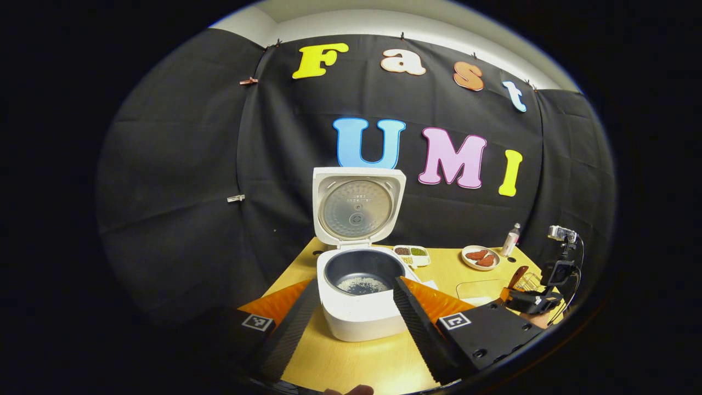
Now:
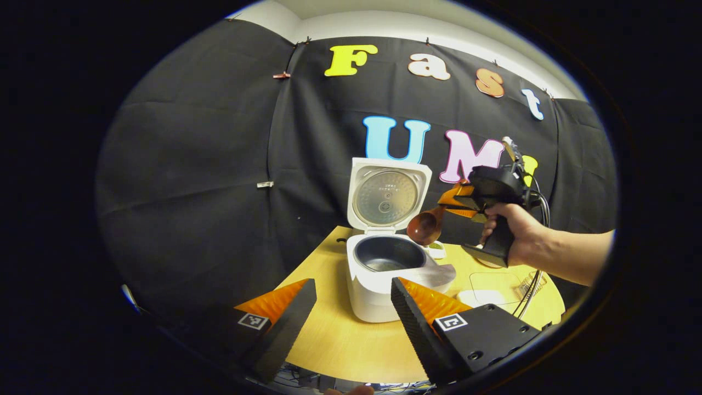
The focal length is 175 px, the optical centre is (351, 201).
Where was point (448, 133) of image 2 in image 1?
[426, 131]
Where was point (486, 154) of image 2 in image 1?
[467, 151]
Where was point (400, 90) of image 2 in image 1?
[372, 89]
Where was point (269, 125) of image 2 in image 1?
[236, 135]
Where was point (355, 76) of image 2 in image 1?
[323, 77]
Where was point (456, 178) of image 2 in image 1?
[436, 178]
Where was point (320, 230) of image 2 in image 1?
[297, 242]
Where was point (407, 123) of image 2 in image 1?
[380, 123]
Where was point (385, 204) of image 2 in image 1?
[356, 217]
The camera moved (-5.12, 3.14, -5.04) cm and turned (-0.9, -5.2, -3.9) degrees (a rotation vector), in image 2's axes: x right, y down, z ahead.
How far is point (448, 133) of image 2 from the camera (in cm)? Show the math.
Same point in image 1: (426, 131)
Lens distortion: too large to triangulate
Estimated depth ≈ 72.3 cm
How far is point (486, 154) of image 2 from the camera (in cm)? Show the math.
Same point in image 1: (467, 151)
Lens distortion: too large to triangulate
Estimated depth ≈ 69.5 cm
